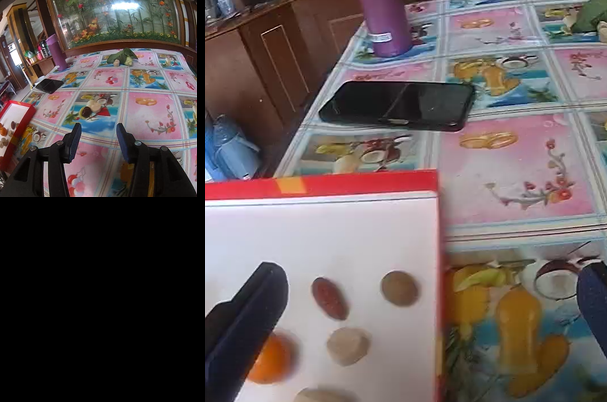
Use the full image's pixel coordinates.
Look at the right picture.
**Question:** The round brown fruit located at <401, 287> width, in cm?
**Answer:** Maybe 2.5cm.

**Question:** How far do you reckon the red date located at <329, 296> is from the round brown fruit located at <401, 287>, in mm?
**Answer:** 47mm or so.

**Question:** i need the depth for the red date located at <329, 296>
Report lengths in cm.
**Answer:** The red date located at <329, 296> sits about 20.5cm away.

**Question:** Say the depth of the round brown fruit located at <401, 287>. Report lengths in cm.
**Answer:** Close to 20.4cm.

